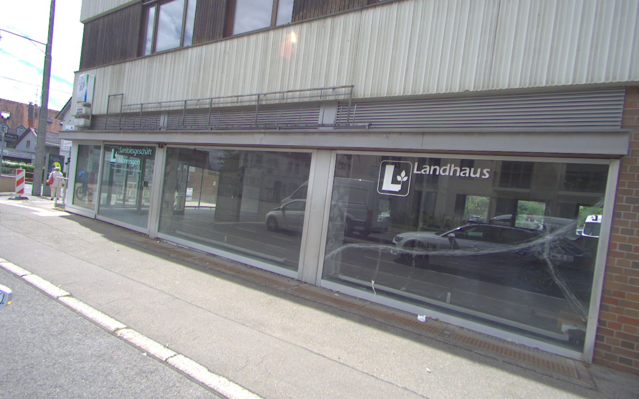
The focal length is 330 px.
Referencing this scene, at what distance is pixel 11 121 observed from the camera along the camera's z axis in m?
60.6

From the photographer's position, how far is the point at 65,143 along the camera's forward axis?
41944 mm

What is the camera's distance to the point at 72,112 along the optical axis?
41626 millimetres

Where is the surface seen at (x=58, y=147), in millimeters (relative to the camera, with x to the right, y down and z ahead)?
(-34018, -7546, 42495)

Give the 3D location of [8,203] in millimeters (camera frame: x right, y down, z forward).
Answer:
(-11711, -159, 12327)

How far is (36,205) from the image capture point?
12.2 m

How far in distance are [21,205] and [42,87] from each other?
1150 cm

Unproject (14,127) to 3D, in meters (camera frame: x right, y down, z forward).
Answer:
(-56.35, -14.24, 60.37)

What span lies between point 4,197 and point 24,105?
66635mm

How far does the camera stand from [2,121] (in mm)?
59875

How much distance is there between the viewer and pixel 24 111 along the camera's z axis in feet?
209

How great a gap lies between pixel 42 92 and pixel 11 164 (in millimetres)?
21362

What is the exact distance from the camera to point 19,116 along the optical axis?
62464 millimetres

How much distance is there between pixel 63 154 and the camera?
138 feet

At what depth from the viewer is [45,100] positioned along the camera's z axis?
63.4ft
